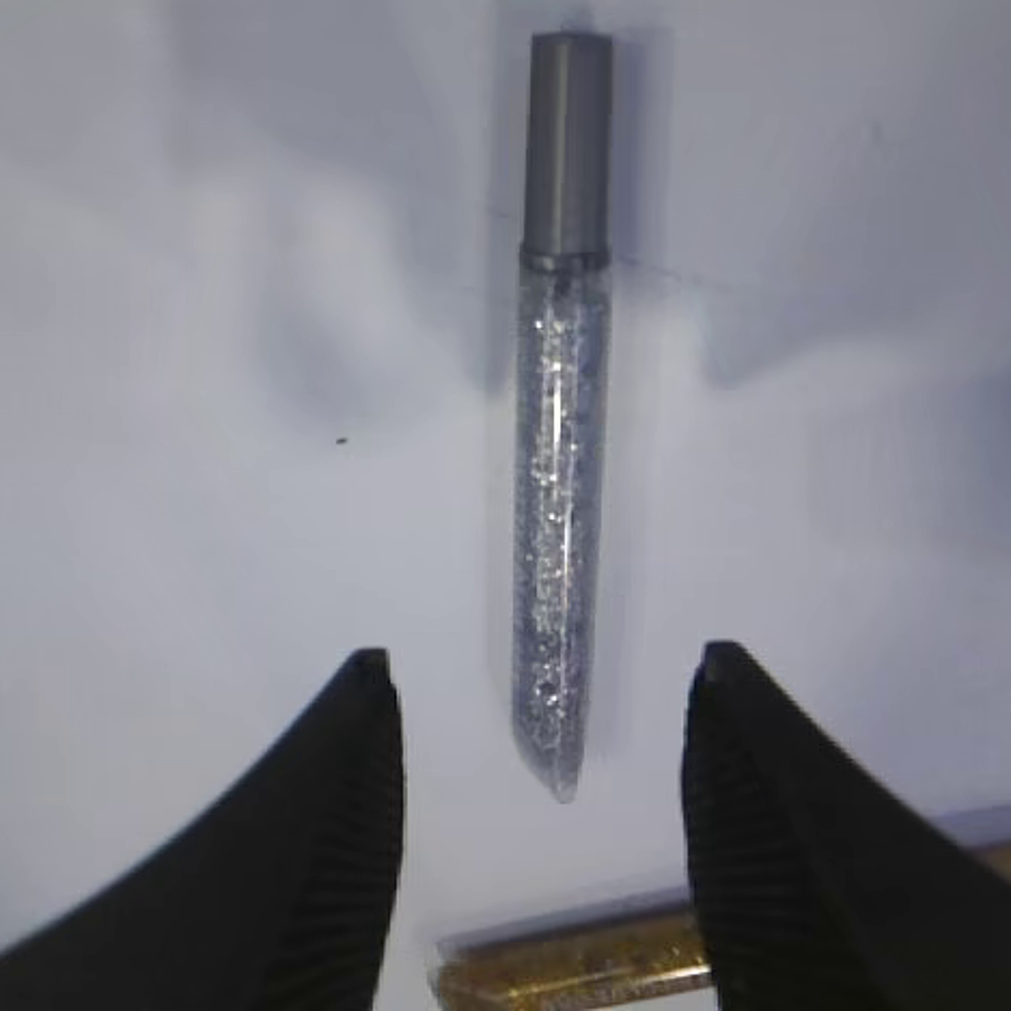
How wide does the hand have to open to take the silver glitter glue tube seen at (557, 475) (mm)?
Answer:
Roughly 14 mm.
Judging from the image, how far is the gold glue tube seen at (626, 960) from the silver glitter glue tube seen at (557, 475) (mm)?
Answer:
Roughly 106 mm.
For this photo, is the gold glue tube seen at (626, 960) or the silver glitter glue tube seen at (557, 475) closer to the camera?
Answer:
The silver glitter glue tube.
